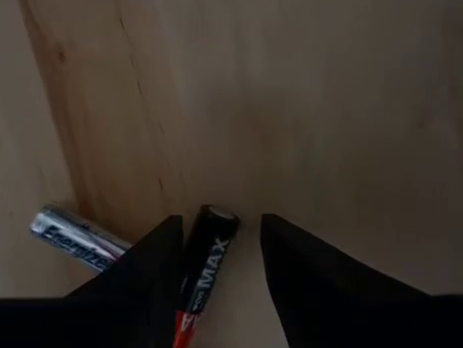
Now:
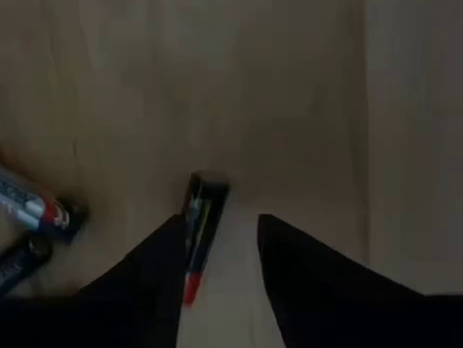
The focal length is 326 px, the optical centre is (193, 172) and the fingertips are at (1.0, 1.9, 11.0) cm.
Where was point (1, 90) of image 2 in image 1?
[92, 140]
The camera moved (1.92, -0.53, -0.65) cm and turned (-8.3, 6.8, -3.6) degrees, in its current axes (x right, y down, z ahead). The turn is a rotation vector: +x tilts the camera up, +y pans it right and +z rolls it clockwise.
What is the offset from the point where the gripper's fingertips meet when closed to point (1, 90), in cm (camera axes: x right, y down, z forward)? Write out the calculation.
In image 1: (92, 140)
Lens distortion: small
With the camera's turn undone = (92, 140) rotated by (8.3, -6.8, 3.6) degrees = (48, 80)
Shift in x = 48 - 1 = 47 px
Pixels from centre = 48 - 193 = -145 px
Depth = (focal length · move right - pixels from centre · move ahead) / shift = (326 · 1.92 - (-145) · (-0.65)) / 47 = (625.92 - 94.25) / 47 = 531.67 / 47 = 11.3 cm
Right of the camera ≈ -6.8 cm
Down from the camera ≈ -2.9 cm
Offset = (right, down, depth) - fingertips = (-6.8, -2.9, 11.3) - (1.0, 1.9, 11.0) = (-7.8, -4.8, 0.3) cm
Between the fingers? no
